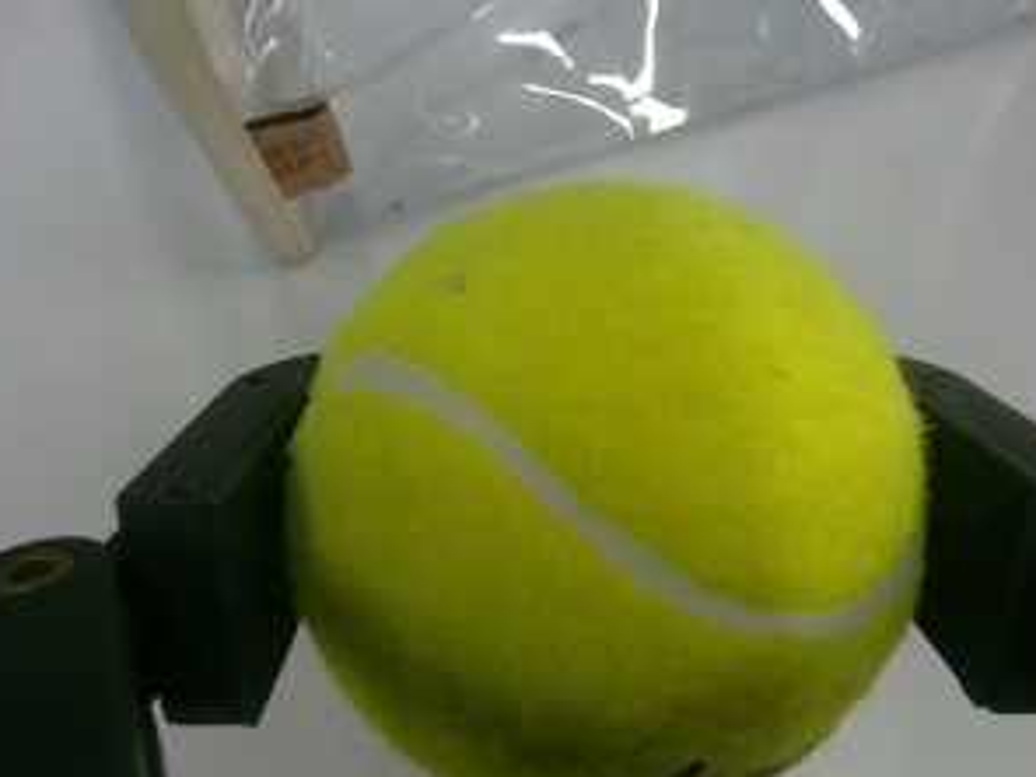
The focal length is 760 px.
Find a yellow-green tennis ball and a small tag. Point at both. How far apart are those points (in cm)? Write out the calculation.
Yellow-green tennis ball: pixel (603, 477), depth ≈ 6.6 cm
Small tag: pixel (295, 138), depth ≈ 16.0 cm
Difference across the image ≈ 8.6 cm
Depth difference = 16.0 - 6.6 = 9.4 cm
Total distance = sqrt(difference across the image^2 + depth difference^2) = sqrt(8.6^2 + 9.4^2) = 12.7 cm
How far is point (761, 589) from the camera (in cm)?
6.4
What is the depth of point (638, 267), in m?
0.074
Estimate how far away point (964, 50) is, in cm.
19.9
